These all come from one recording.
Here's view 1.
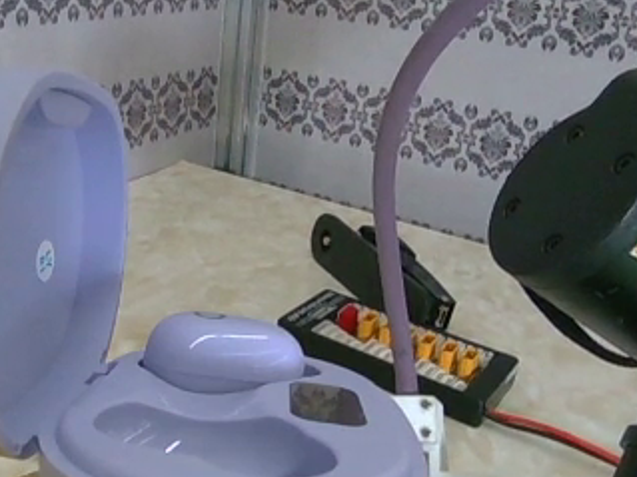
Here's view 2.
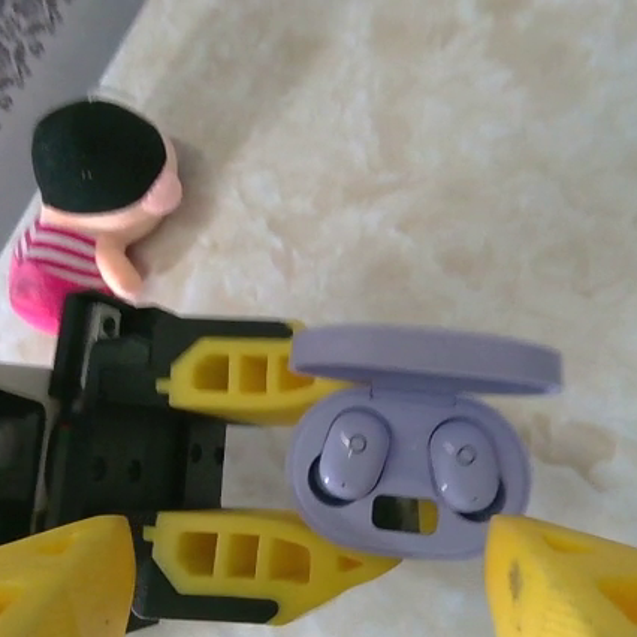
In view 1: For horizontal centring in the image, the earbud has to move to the right.
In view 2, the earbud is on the right.
